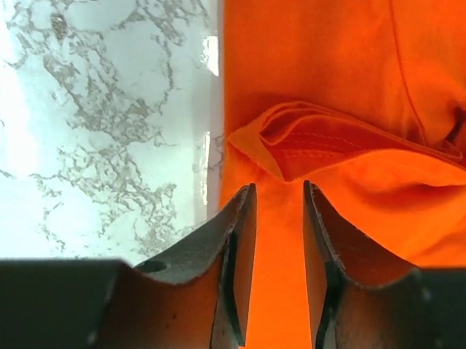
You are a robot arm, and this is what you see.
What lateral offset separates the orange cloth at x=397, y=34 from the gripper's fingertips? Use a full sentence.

The TCP must translate sideways to align with the orange cloth, by 5.7 cm right.

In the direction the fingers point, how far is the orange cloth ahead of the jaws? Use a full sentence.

In the gripper's forward direction, the gap from the tips to the orange cloth measures 7.6 cm.

